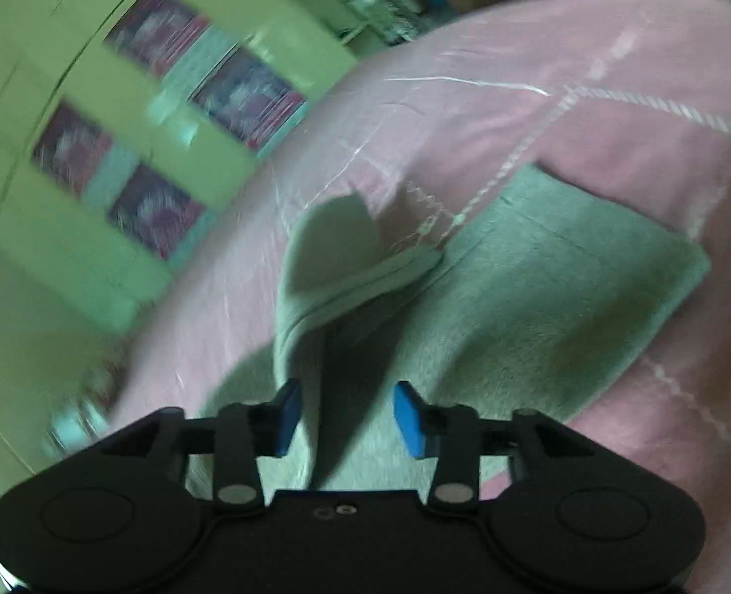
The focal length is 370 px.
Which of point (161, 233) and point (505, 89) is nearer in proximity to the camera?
point (505, 89)

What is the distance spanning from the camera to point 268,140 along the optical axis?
1644 millimetres

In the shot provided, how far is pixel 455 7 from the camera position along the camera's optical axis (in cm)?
200.1

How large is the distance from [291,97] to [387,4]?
279.6 centimetres

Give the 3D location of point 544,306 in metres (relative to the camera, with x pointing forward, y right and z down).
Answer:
(0.157, 0.084, 0.004)

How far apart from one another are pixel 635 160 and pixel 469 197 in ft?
0.417

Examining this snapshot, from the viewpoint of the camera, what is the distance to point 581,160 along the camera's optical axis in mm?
194

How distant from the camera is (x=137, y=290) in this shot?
174.3 centimetres

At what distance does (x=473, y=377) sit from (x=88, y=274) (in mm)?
2130

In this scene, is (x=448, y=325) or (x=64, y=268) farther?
(x=64, y=268)

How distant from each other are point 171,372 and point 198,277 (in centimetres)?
33.4

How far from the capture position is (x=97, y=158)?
136.4 cm

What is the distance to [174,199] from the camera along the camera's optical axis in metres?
1.613

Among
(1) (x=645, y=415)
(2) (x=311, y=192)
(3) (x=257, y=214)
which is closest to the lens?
(1) (x=645, y=415)

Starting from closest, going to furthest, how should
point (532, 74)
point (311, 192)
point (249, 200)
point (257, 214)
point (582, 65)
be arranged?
point (582, 65) < point (532, 74) < point (311, 192) < point (257, 214) < point (249, 200)

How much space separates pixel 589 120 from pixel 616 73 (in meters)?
0.070

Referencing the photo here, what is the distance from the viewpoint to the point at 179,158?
5.027 feet

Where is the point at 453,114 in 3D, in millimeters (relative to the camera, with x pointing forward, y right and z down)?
(350, 95, -195)

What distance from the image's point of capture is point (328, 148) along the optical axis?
0.611 meters

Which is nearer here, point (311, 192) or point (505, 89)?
point (505, 89)

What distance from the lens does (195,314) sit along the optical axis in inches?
25.10

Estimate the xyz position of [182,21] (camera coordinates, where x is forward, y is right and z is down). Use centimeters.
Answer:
(120.5, -84.6, -131.2)

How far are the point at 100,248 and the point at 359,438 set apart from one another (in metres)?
1.997
